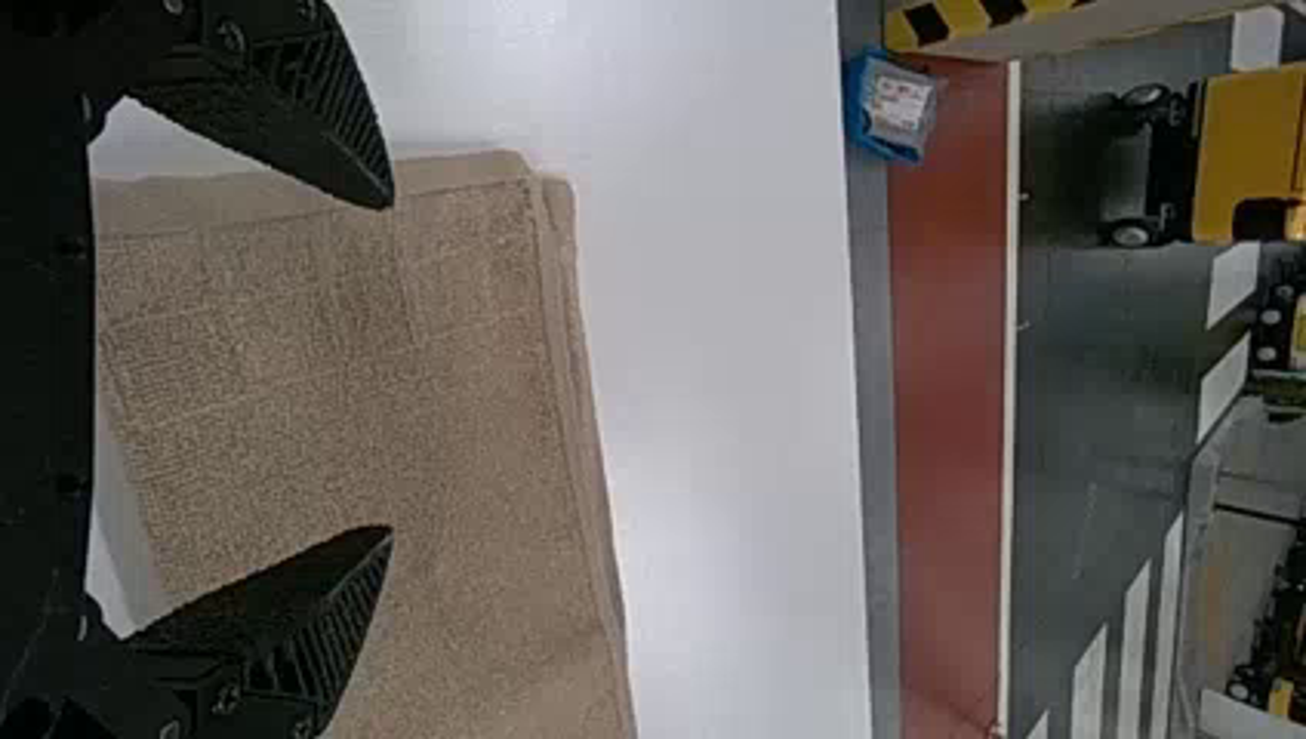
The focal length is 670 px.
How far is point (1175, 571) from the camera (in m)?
5.182
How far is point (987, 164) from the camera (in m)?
2.453
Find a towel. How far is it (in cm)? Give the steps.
Location: (386, 371)
Endpoints: (119, 479), (595, 442)
Apparent size = sqrt((595 - 119)^2 + (479 - 442)^2) = 477 px
True size: about 17.5 cm
Depth = focal length * true size / apparent size = 670 * 17.5 / 477 = 24.6 cm
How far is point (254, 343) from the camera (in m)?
0.216
